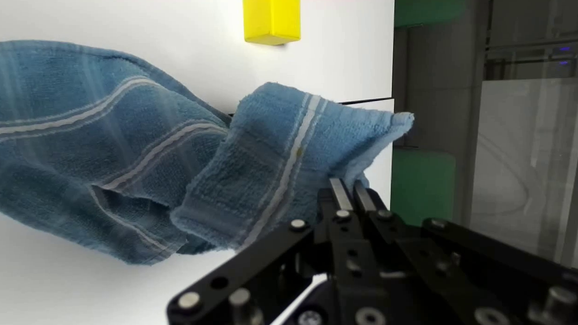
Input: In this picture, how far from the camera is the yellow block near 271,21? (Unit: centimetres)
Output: 34.4 cm.
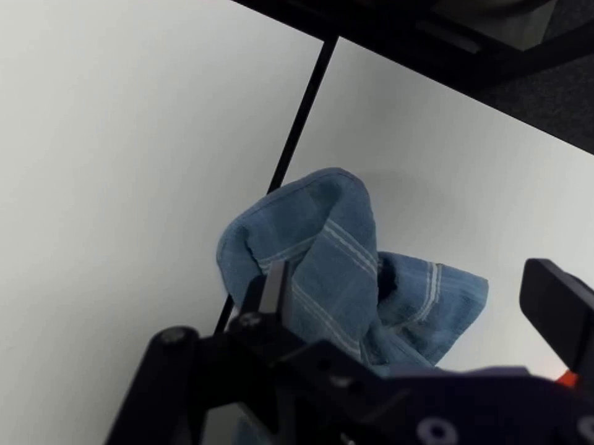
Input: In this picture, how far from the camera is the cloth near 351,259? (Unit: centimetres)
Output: 31.1 cm.
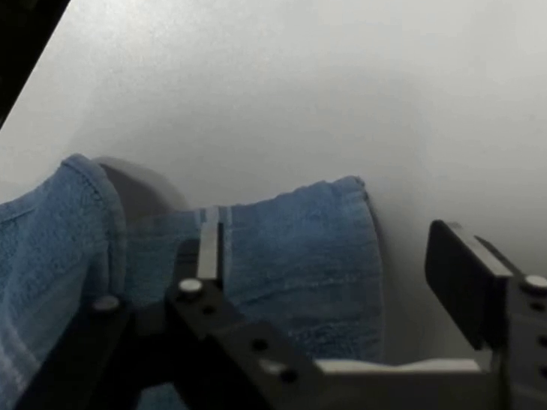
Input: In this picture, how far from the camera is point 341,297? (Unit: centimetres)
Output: 17.6 cm.
